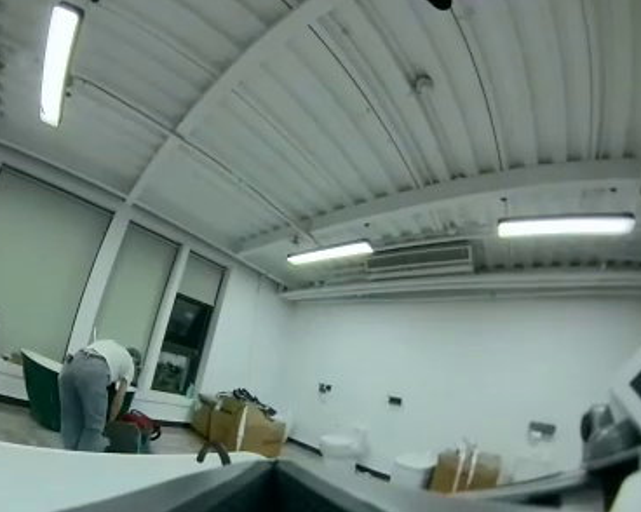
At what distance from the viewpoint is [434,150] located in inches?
79.45

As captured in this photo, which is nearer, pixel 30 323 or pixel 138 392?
pixel 30 323

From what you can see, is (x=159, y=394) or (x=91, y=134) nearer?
(x=91, y=134)

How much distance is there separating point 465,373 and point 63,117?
4.91 meters

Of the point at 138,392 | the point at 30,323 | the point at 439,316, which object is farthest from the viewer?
the point at 439,316

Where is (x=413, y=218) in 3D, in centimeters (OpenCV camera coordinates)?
(94.6, -39.8, 276.6)

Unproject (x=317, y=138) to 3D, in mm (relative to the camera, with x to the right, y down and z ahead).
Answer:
(0, -931, 2117)

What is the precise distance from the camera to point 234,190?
108.90 inches

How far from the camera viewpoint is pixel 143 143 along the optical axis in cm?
216.1

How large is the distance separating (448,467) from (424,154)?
8.290ft

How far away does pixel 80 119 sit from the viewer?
1.79m

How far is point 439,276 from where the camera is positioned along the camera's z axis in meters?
3.05

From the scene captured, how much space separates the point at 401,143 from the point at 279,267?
2738mm

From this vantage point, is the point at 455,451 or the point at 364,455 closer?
the point at 455,451

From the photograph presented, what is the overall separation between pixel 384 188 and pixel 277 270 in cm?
230.8

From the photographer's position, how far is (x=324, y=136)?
6.879 ft

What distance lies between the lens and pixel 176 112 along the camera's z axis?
1.90m

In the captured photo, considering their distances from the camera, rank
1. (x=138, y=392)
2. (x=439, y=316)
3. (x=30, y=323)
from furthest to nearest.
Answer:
1. (x=439, y=316)
2. (x=138, y=392)
3. (x=30, y=323)

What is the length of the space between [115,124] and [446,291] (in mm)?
4028

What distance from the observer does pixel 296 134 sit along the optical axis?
2106 mm

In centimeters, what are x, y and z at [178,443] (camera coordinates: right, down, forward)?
(-148.0, 196.2, 203.4)

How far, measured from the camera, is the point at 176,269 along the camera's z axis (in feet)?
10.36

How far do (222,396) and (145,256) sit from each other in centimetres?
206.2
